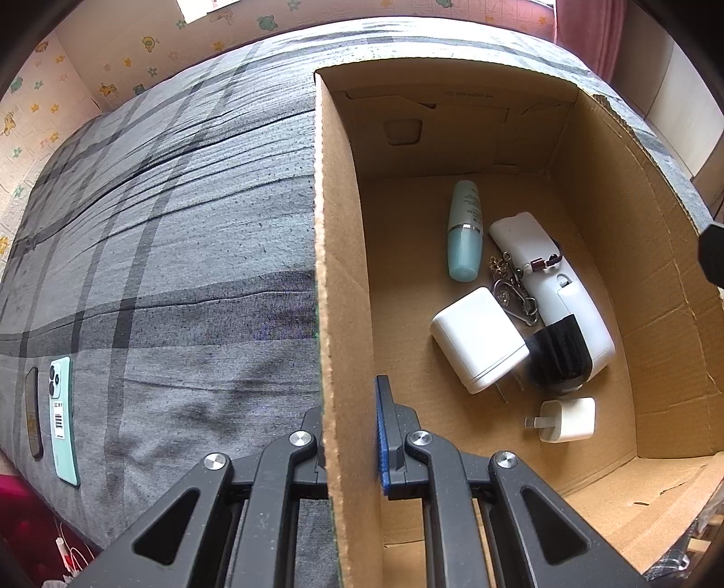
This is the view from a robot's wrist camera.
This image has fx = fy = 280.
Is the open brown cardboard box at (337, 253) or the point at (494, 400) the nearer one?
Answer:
Looks like the open brown cardboard box at (337, 253).
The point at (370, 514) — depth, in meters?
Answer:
It's about 0.071 m away.
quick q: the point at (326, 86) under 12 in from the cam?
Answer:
Yes.
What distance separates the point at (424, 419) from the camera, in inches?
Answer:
Roughly 6.2 in from the viewpoint.
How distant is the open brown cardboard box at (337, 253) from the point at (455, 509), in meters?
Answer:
Somewhere around 0.081 m.
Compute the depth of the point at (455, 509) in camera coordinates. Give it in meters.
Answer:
Somewhere near 0.051 m.
